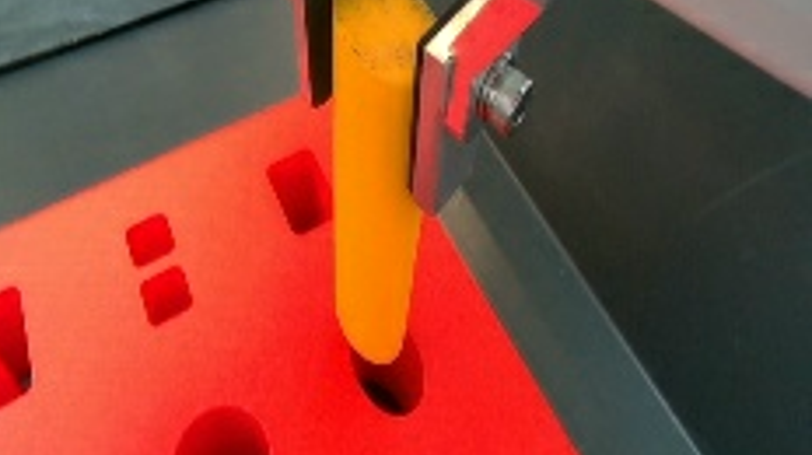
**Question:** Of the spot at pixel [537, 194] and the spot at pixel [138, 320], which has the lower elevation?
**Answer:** The spot at pixel [537, 194]

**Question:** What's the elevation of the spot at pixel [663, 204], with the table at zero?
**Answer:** 50mm

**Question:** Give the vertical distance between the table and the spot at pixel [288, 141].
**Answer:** 48mm

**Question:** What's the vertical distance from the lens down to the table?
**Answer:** 245mm

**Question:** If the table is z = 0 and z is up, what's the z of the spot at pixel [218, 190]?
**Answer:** 48mm

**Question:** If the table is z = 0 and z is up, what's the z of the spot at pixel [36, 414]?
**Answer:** 50mm

